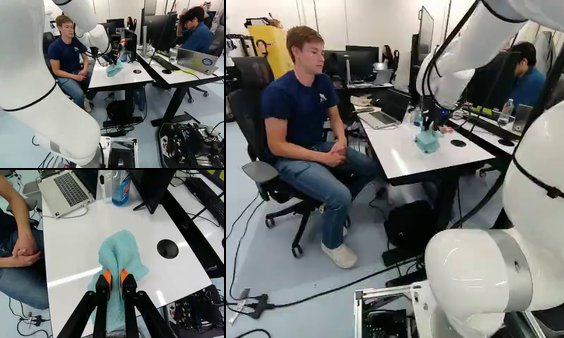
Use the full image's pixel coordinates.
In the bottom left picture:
(1) Estimate the camera's range to the marker @ (x=102, y=187). Measure in cm. Just the number.
Solution: 36.2
(2) So how far away from us is the towel @ (x=120, y=249) in this picture, in cm? Just the number.
Solution: 16.2
(3) Does the laptop @ (x=68, y=192) sit beyond the 70 cm mark from the camera? True or false?
Solution: false
(4) Find the difference in distance from the camera, the point at (x=199, y=176) versus the monitor @ (x=150, y=185). Measure in cm. Just the number.
Solution: 17.4
(5) Tell me how far into the scene the point at (x=174, y=288) sits, measured from the camera. Measure in cm. Just the number.
Solution: 30.5
(6) Could you tell me how far apart the round black disc @ (x=167, y=249) and the laptop @ (x=68, y=192) really are, in cm? Just the number.
Solution: 57.2
(7) What's the distance from my viewpoint to the point at (x=193, y=284), in cm? Just the number.
Solution: 30.9
